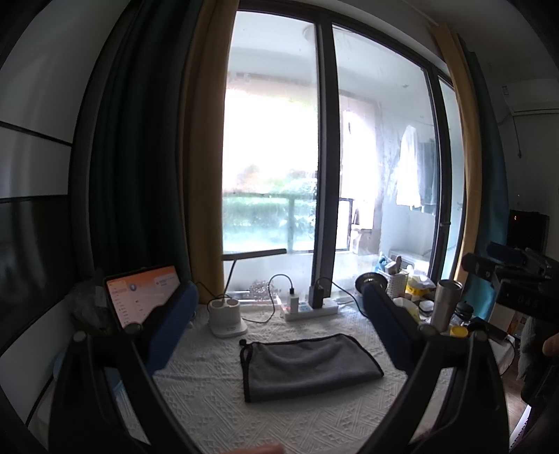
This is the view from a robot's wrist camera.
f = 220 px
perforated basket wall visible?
no
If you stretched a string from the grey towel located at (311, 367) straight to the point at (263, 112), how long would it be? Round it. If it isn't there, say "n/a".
82 cm
